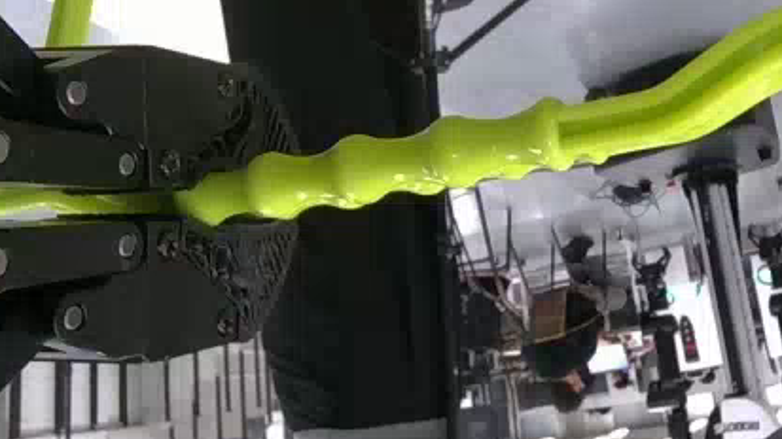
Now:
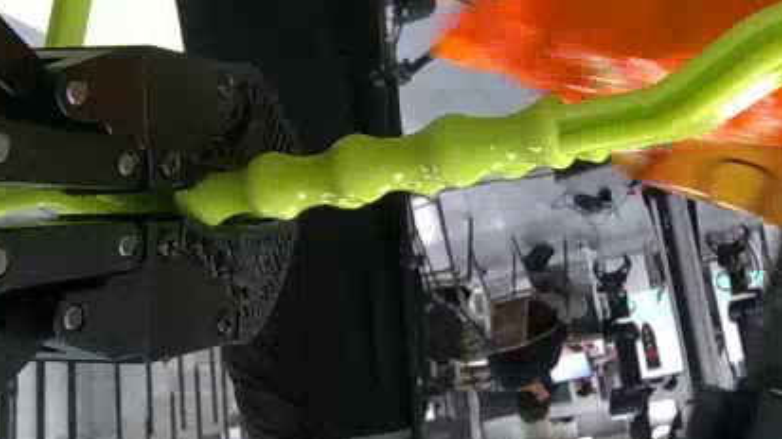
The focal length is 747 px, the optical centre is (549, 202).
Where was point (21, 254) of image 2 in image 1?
on the gripper
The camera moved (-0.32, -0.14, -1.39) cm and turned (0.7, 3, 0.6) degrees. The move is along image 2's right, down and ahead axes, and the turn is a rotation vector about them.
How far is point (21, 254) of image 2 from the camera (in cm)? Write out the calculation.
Same point in image 1: it moves with the camera, so can't triangulate
Estimated depth ≈ 12.0 cm
